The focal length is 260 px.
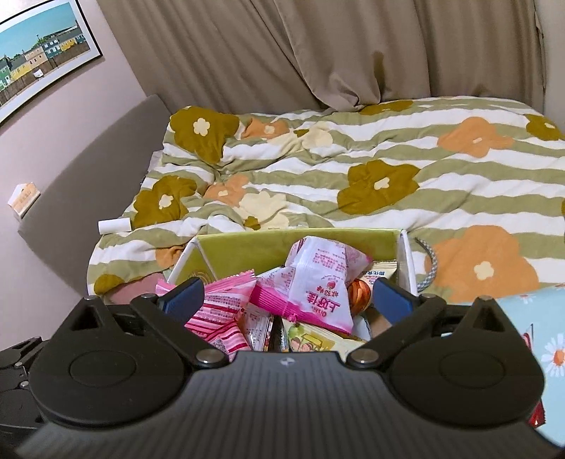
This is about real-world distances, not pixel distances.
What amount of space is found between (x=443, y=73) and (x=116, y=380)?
4.586ft

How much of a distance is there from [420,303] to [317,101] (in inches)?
51.30

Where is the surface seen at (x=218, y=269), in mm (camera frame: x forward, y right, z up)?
(330, -88, -66)

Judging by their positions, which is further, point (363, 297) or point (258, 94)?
point (258, 94)

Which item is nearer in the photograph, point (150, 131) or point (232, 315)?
point (232, 315)

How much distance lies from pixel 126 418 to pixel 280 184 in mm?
850

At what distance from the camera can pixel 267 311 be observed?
8.90 inches

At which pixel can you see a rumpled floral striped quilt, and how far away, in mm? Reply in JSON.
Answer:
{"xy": [353, 177], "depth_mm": 780}

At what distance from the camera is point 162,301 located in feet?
0.303

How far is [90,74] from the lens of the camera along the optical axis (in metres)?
0.928

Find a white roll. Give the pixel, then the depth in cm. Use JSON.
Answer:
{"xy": [115, 226], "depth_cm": 81.9}

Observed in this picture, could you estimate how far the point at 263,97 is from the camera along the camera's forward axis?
4.265 feet

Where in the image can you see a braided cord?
[433,265]

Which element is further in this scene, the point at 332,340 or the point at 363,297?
the point at 363,297

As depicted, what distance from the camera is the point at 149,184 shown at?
39.59 inches

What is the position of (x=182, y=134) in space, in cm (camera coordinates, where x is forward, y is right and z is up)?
(102.3, -44.3, 36.0)

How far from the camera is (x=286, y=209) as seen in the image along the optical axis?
2.458 ft

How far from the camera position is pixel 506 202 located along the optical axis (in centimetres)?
51.2

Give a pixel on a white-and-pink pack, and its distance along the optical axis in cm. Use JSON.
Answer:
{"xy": [318, 282], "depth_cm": 20.5}

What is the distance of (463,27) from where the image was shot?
714 mm

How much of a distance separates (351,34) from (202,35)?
0.725m
